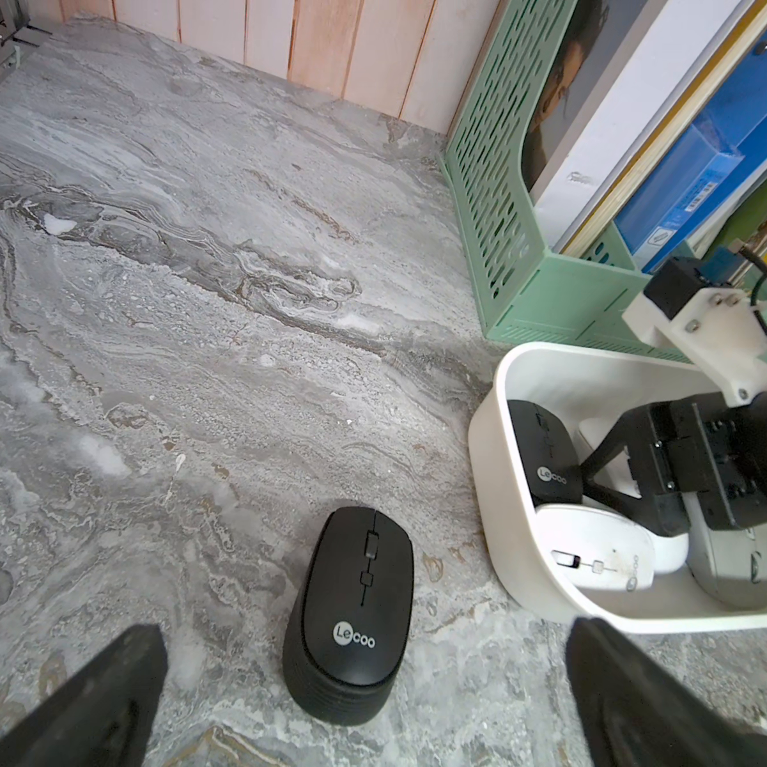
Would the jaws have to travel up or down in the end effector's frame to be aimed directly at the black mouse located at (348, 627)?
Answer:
down
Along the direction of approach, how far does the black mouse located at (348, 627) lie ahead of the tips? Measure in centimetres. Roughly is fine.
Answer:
7
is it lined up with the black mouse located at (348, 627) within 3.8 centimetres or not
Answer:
no
